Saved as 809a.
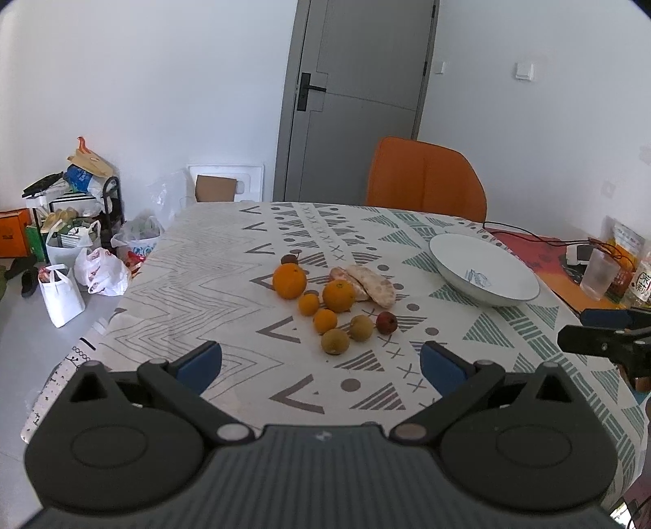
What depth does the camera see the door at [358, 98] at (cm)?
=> 160.6
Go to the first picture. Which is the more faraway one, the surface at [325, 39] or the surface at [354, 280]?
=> surface at [325, 39]
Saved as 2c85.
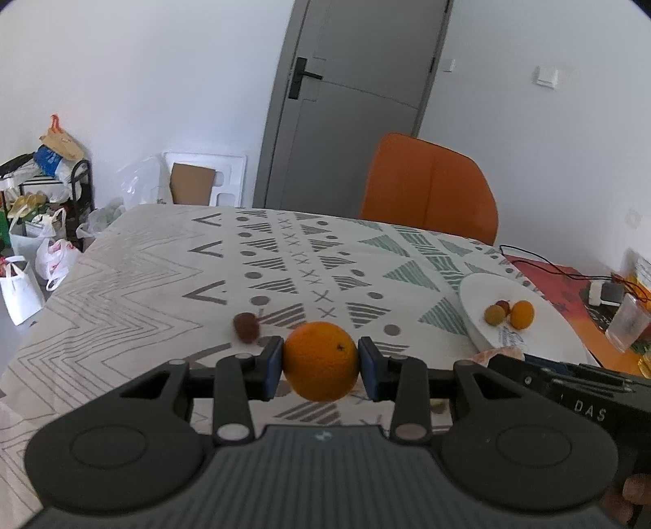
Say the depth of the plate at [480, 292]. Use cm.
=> 35.9
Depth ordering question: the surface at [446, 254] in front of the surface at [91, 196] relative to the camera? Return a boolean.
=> true
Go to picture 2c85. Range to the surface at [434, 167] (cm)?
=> 80.8
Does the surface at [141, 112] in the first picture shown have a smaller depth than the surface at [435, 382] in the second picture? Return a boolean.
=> false
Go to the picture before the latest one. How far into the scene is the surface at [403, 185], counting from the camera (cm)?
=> 91.9
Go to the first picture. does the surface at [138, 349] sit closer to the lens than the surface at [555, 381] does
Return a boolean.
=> false
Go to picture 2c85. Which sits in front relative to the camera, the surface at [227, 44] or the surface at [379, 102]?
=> surface at [227, 44]
